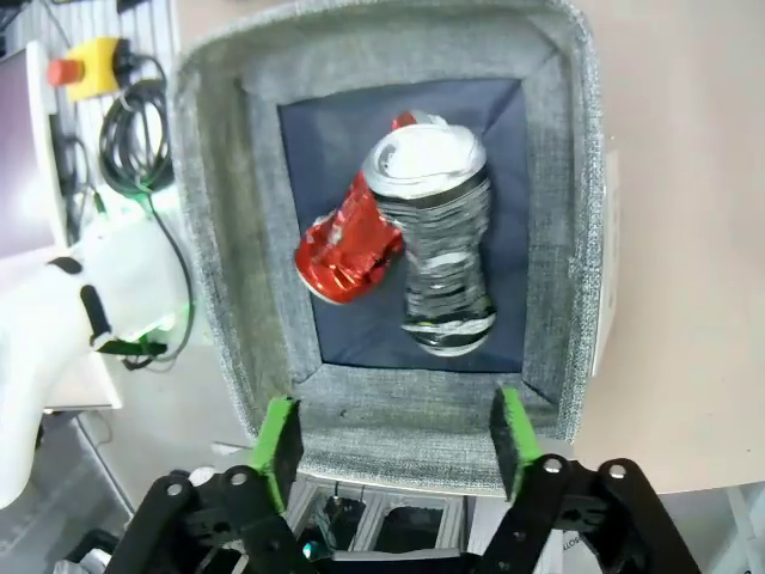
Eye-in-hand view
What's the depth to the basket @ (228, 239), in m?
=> 0.267 m.
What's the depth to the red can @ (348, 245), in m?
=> 0.248 m.
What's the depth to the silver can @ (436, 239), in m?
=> 0.241 m.
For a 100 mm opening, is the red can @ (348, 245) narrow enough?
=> Yes.
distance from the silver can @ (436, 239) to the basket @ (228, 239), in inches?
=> 5.2 in.
